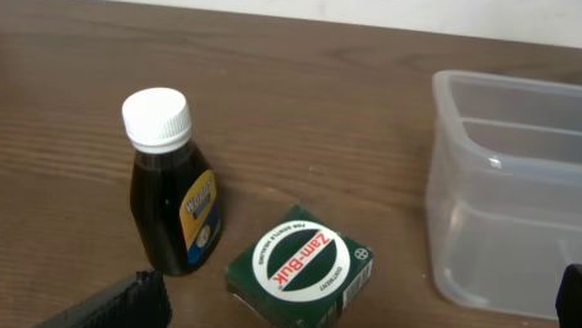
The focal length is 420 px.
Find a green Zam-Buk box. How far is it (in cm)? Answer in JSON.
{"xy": [297, 276], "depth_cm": 23.1}
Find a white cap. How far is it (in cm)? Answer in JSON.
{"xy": [156, 109], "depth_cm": 20.1}
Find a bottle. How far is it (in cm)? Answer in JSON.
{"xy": [173, 189], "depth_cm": 21.5}
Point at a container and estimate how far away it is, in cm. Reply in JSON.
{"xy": [544, 201], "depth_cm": 19.6}
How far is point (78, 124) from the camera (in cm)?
36.0
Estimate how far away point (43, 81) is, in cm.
41.0
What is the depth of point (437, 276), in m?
0.262
